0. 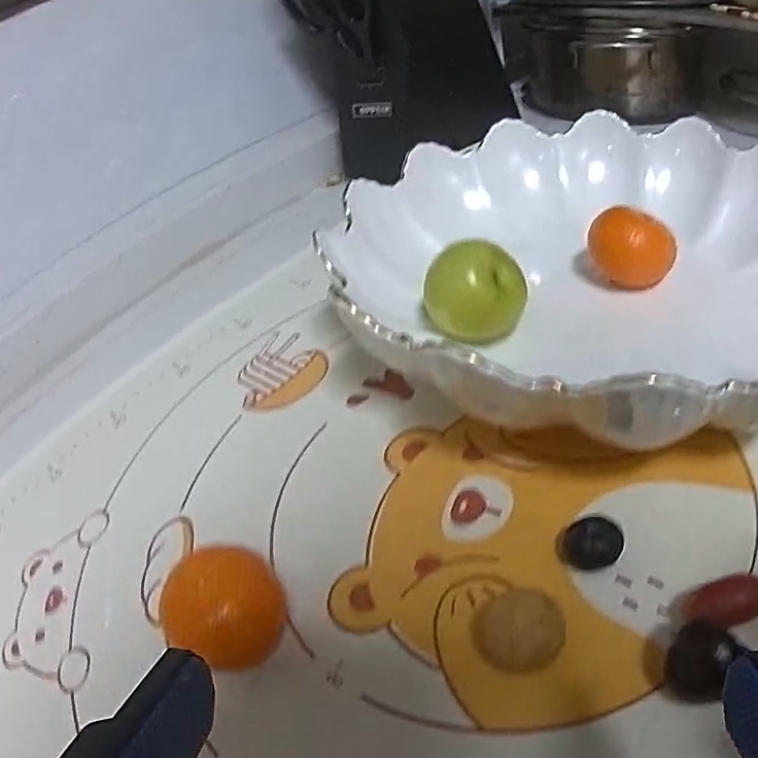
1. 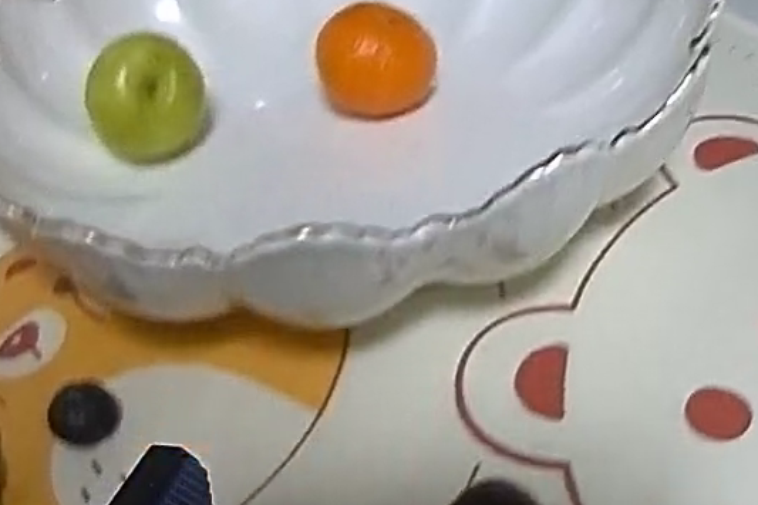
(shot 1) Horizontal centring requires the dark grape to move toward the right.
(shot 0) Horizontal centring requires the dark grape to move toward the left.
